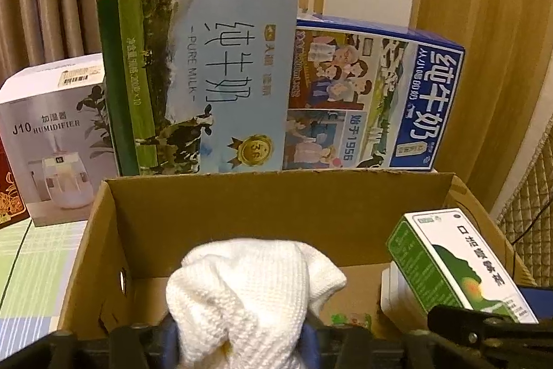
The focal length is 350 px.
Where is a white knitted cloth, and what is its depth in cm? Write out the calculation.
Position in the image: (237, 297)
Endpoints: (166, 288), (299, 333)
Size in pixels = sqrt((299 - 166)**2 + (333 - 288)**2) = 140 px
True size ~ 5.2 cm
Distance from the camera = focal length * true size / size in pixels = 350 * 5.2 / 140 = 13.0 cm
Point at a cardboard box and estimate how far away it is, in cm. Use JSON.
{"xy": [49, 111], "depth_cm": 30.3}
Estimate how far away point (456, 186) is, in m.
0.292
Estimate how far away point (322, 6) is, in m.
0.696
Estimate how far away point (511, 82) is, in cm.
55.3
